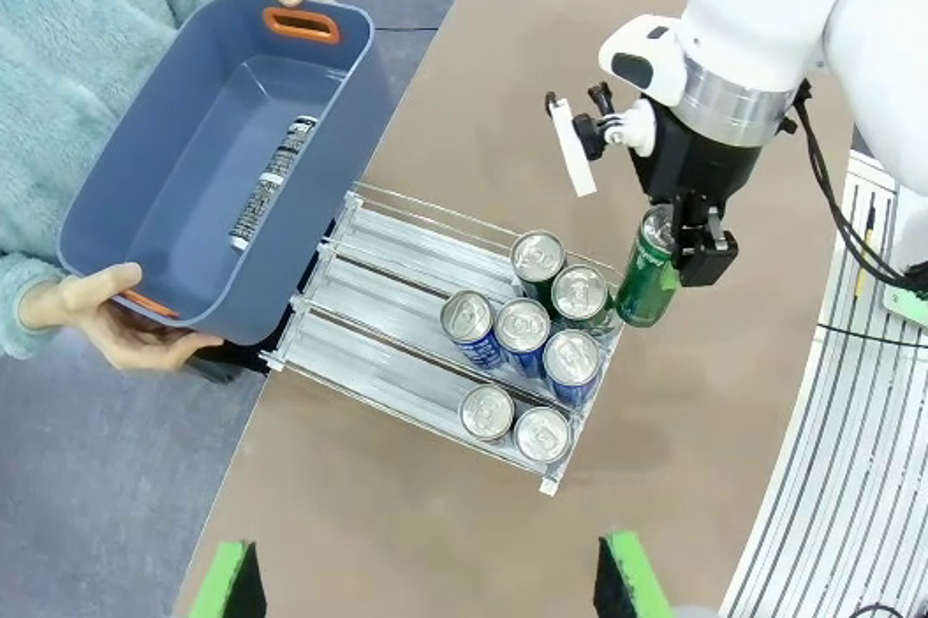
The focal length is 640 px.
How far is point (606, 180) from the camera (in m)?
0.733
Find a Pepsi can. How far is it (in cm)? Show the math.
Pixel: (574, 354)
Opposite edges: (546, 367), (599, 367)
Apparent size = 599 - 546 = 53 px
Physical size ~ 4.7 cm
Distance = focal length * physical size / apparent size = 640 * 4.7 / 53 = 56.8 cm
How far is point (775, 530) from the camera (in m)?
0.714
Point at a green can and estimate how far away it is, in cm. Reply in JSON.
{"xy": [648, 286], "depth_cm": 53.3}
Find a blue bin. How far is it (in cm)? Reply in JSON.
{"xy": [249, 66], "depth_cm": 60.5}
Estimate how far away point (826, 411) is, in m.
0.733
